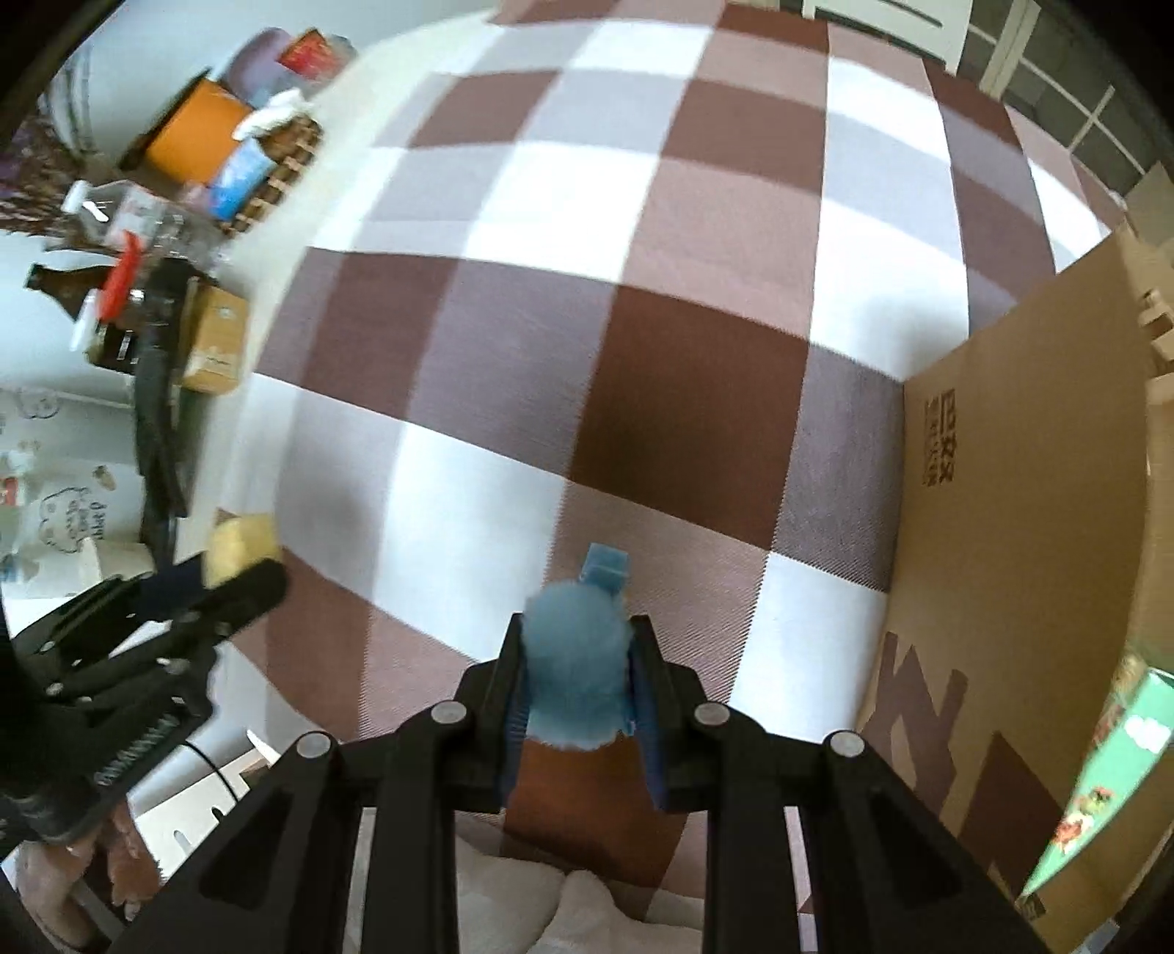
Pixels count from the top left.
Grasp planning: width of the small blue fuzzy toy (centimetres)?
2.6
